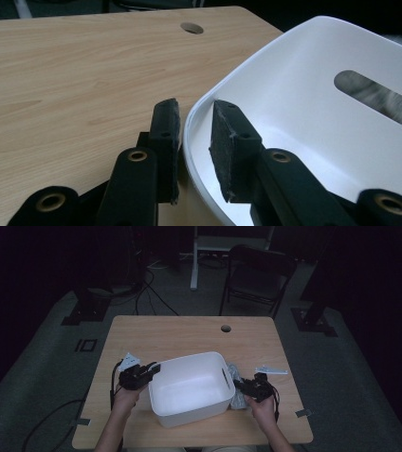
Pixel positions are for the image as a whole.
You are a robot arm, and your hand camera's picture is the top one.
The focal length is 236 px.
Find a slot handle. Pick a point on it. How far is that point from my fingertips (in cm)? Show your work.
Where the fingertips would meet: pixel (192, 128), depth ≈ 11.4 cm
Slot handle: pixel (371, 91), depth ≈ 22.8 cm
Forward = object depth − fingertip depth = 22.8 − 11.4 = 11.4 cm
Right of the fingertips ≈ 18.5 cm
Down from the fingertips ≈ -2.9 cm
Straight-line distance = √(forward² + right² + down²) = √(11.4² + 18.5² + (-2.9)²) = 21.9 cm
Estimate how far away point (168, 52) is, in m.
0.40
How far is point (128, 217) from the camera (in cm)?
5.1
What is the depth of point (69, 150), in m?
0.23
